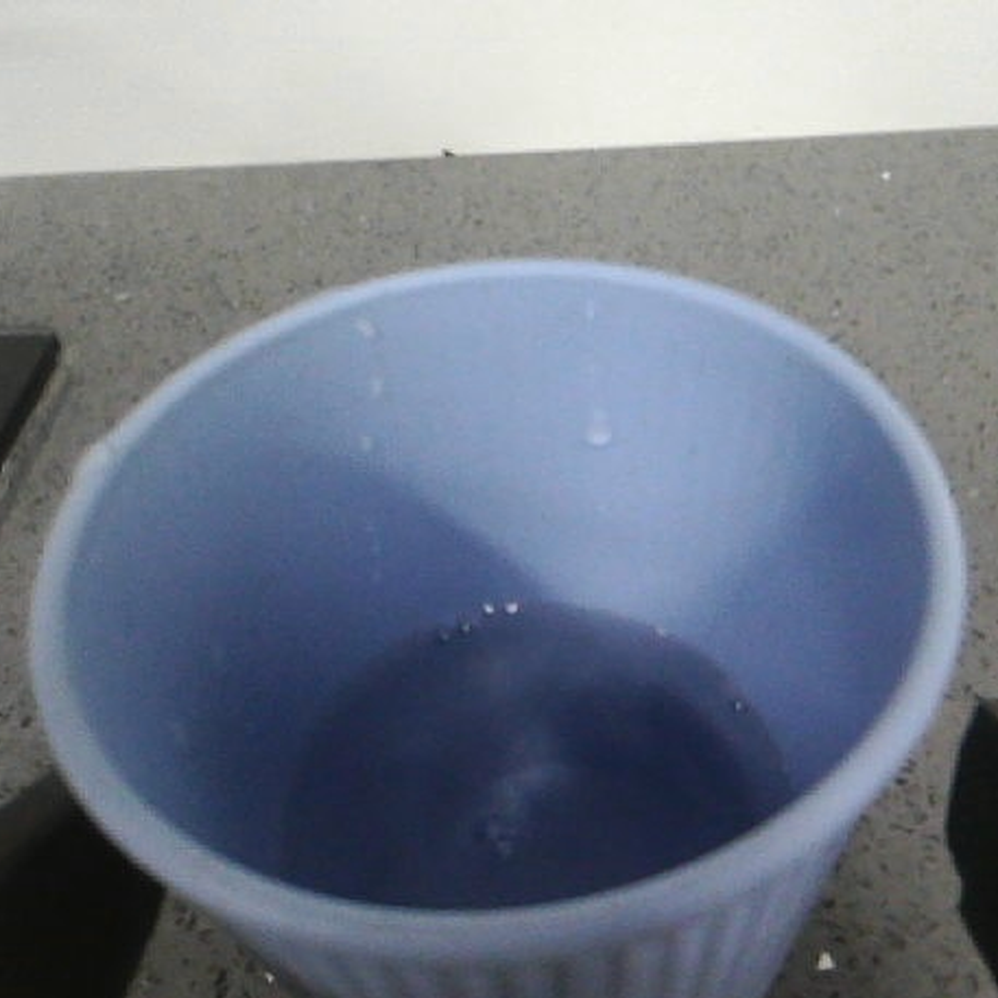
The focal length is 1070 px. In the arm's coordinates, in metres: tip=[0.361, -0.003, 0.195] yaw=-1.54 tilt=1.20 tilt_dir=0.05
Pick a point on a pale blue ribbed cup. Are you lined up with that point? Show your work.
Pale blue ribbed cup: at (614, 437)
Going straight down, the gripper lands at: (585, 893)
Gap right in the image ≈ 0.008 m
Gap up in the image ≈ 0.038 m
Image right, in the arm's axes = (cos(yaw), sin(yaw)) = (cos(-1.54), sin(-1.54)) = (0.031, -1.000)
Image up, in the arm's axes = (-sin(yaw), cos(yaw)) = (1.000, 0.031)
Move = gap right · image right + gap up · image up = 0.008 · (0.031, -1.000) + 0.038 · (1.000, 0.031) = (0.038, -0.007) m
Target = tip + move = (0.361, -0.003) + (0.038, -0.007) = (0.399, -0.010) m
Distance to move = √(0.038² + (-0.007)²) = 0.039 m
Lined up (within 0.02 m)? 0.039 ≥ 0.02, so no
